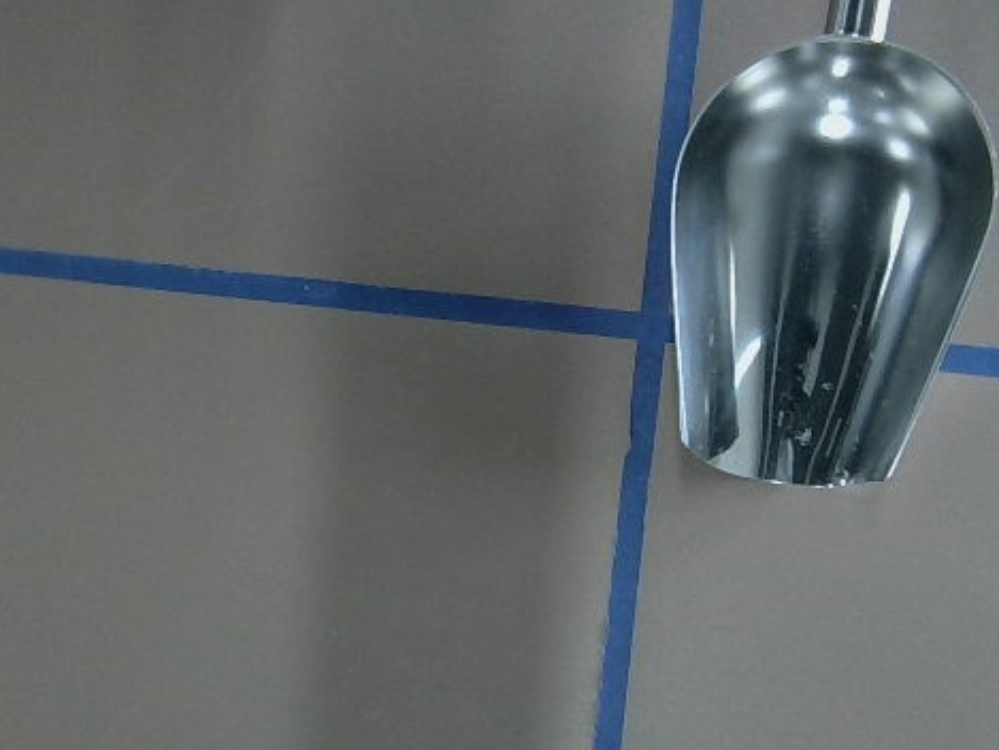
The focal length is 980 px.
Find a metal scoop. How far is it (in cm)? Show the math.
Position in the image: (838, 173)
Edge pixels: (705, 109), (991, 208)
Span in the image = sqrt((991 - 705)**2 + (208 - 109)**2) = 303 px
True span ~ 9.2 cm
Distance = focal length * true span / span in the image = 980 * 9.2 / 303 = 29.8 cm
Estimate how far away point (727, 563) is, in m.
0.350
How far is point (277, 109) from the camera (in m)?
0.360
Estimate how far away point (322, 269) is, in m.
0.361
